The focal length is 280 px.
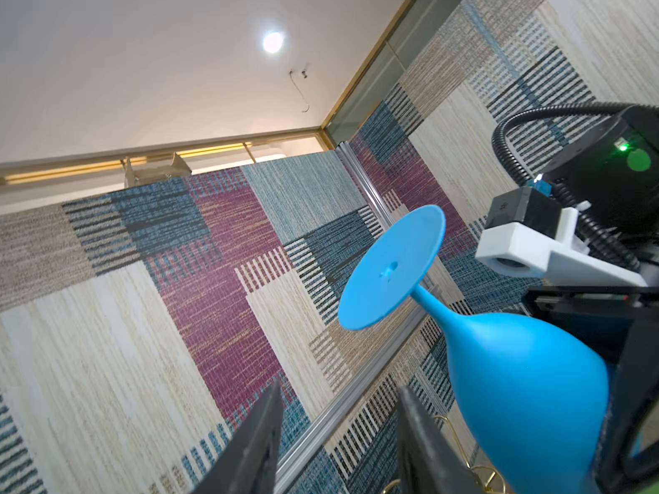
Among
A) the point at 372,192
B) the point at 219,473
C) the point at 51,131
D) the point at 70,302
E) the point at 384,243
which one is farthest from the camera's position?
the point at 51,131

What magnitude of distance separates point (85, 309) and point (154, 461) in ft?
0.780

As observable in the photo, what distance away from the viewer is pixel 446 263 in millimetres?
916

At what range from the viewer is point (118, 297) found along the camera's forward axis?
0.478m

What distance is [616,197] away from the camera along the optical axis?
0.191 meters

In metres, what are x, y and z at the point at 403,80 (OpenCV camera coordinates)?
(0.212, -0.446, 0.787)

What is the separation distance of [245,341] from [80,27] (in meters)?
1.634

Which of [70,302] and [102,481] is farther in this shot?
[70,302]

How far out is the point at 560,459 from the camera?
138mm

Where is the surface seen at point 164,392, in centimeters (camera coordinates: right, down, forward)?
(-26.4, 21.8, 46.6)

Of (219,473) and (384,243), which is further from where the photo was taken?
(384,243)

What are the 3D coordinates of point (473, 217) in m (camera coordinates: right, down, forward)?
(0.423, -0.081, 0.803)

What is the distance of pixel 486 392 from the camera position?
0.480ft

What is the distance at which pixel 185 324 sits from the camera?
0.518 m

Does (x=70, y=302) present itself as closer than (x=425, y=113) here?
Yes

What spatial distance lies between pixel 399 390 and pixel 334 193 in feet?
2.727

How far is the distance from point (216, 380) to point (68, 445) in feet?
0.628

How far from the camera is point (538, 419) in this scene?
138 mm

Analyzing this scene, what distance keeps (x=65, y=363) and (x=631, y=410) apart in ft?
1.964

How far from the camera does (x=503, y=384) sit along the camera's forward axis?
0.142 metres

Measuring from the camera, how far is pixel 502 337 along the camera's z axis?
0.149m

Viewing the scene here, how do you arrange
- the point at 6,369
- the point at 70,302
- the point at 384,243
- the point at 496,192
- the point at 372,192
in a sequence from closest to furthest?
the point at 384,243 → the point at 6,369 → the point at 70,302 → the point at 496,192 → the point at 372,192

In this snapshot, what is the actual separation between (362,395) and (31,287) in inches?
24.97
